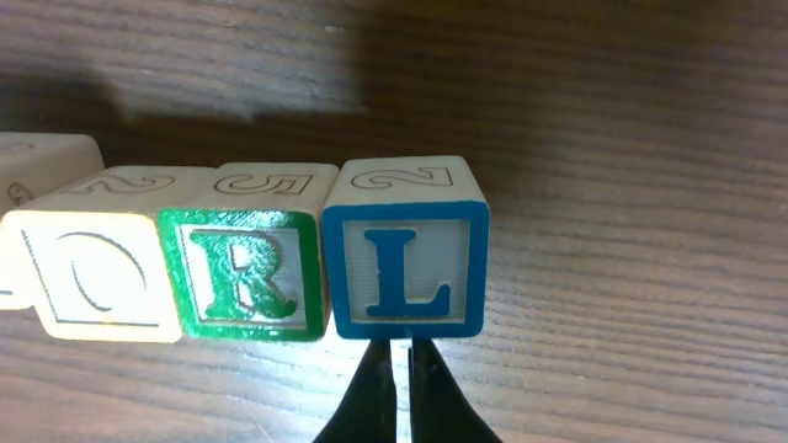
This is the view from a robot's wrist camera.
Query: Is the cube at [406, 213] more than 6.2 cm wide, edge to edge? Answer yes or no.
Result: no
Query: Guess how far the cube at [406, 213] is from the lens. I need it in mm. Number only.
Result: 71
